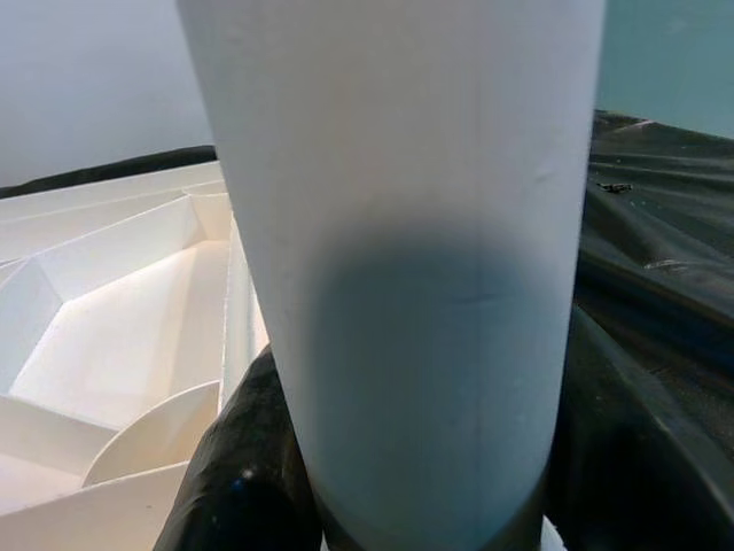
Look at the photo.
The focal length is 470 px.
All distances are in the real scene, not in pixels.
### Give an estimate of the distance between point (348,94) and point (329,525).
2.2 in

### Give an estimate of the distance between point (309,101) and point (413,79).
0.5 in

### Give an estimate of the distance between point (205,463) and point (341,92).
1.8 in

### Quick sanity check: point (348,94) more than 5 in out from the camera? Reply YES or NO.
NO

### Tell me the distance between the camera and point (205,463).
2.2 in

